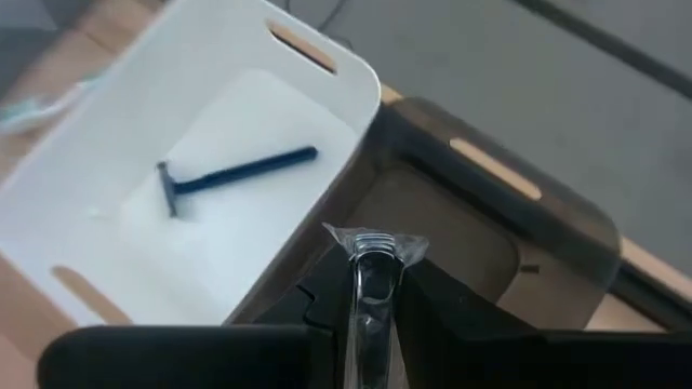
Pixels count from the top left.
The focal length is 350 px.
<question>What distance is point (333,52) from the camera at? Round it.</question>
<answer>It's about 8 inches away.</answer>
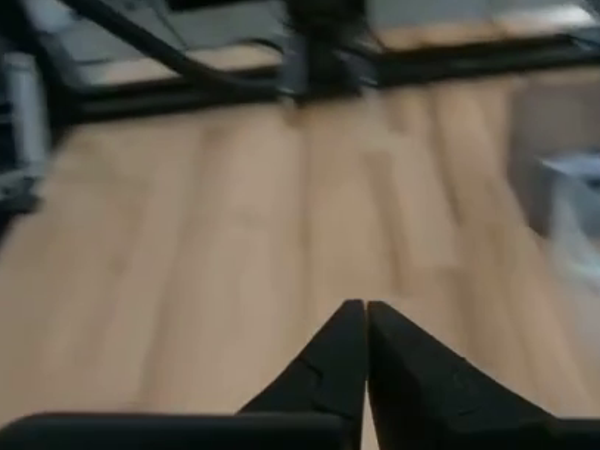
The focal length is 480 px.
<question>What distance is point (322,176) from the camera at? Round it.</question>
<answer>It's about 21 inches away.</answer>
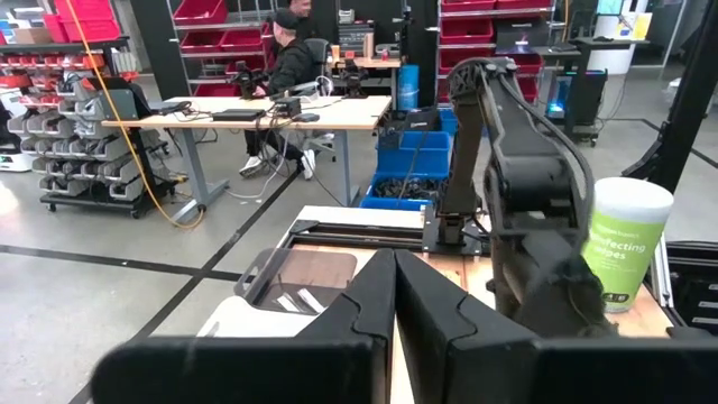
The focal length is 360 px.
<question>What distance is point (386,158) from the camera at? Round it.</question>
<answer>It's about 101 inches away.</answer>
